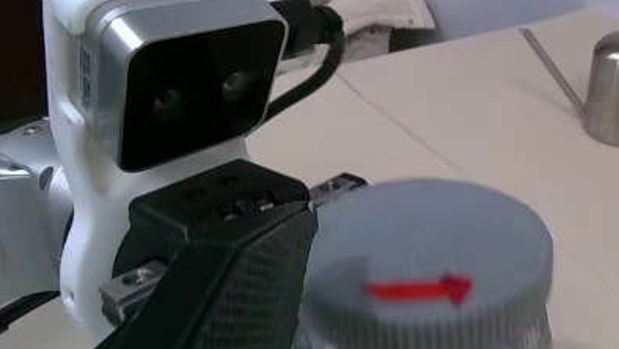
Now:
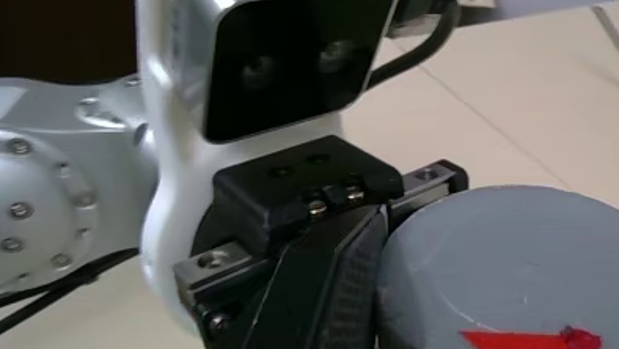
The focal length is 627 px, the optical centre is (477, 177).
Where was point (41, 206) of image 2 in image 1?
out of view
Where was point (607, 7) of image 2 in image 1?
[535, 27]
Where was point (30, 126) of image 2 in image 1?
out of view
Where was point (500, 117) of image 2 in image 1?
[436, 139]
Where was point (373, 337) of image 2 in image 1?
on the gripper
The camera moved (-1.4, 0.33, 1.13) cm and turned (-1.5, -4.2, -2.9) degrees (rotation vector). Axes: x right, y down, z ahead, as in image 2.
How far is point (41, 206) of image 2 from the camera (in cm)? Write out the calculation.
Same point in image 1: out of view, so can't triangulate
Depth by eye ≈ 17.7 cm
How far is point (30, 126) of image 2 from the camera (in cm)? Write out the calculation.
Same point in image 1: out of view, so can't triangulate
Depth by eye ≈ 17.4 cm
